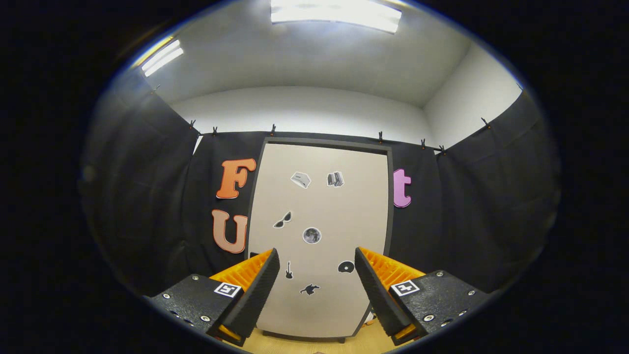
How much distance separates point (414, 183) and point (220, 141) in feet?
4.85

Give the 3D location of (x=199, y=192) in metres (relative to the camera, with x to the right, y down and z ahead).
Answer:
(-0.865, 0.075, 0.937)

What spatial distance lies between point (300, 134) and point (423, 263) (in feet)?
4.21

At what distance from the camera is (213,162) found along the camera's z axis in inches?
39.92

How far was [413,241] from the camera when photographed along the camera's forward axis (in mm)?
829

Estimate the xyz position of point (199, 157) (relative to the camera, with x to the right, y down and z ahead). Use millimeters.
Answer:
(-952, -241, 1009)

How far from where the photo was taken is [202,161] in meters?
1.00

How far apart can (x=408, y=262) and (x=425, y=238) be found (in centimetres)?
21.3

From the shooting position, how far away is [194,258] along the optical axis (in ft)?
2.52

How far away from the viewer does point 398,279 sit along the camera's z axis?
80 mm

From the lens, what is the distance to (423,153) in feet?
3.33

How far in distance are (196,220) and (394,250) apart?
134.1 cm

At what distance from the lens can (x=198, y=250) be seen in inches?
31.76

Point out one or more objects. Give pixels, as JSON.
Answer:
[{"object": "shoe cabinet door", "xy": [319, 206]}]

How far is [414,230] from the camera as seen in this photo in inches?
33.48
